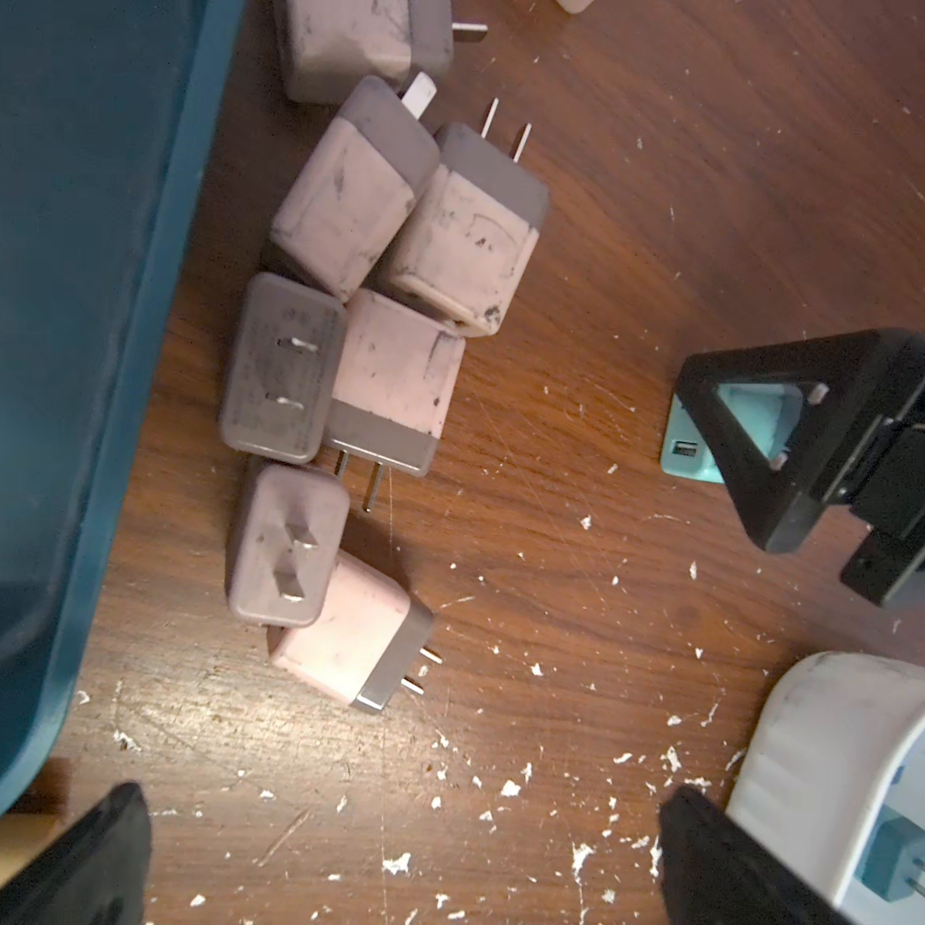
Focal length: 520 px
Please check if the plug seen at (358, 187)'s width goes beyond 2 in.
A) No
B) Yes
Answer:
A)
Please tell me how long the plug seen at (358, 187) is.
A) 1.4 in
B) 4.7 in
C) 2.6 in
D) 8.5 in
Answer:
C)
